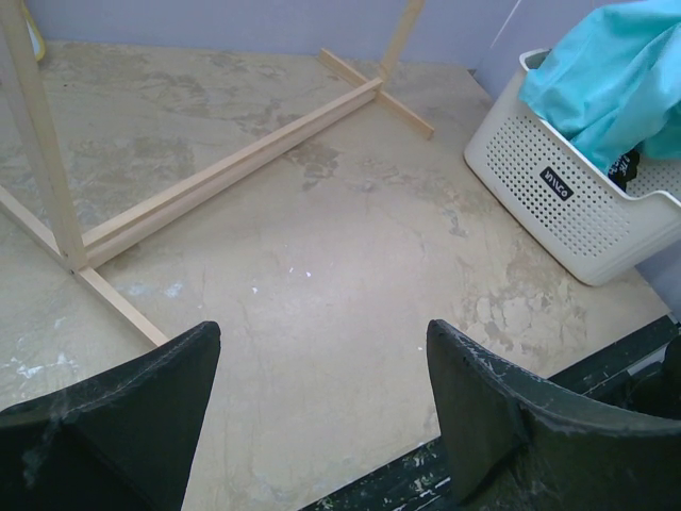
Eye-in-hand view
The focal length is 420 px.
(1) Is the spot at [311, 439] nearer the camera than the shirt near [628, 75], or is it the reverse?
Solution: the spot at [311, 439]
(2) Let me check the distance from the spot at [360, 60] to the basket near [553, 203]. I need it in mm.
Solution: 495 millimetres
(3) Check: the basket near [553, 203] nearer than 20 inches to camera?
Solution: no
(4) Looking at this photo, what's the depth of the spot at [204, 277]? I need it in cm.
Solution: 46.8 centimetres
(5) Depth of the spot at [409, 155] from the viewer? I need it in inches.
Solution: 28.6 inches
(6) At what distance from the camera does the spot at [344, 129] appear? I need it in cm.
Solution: 70.6 centimetres
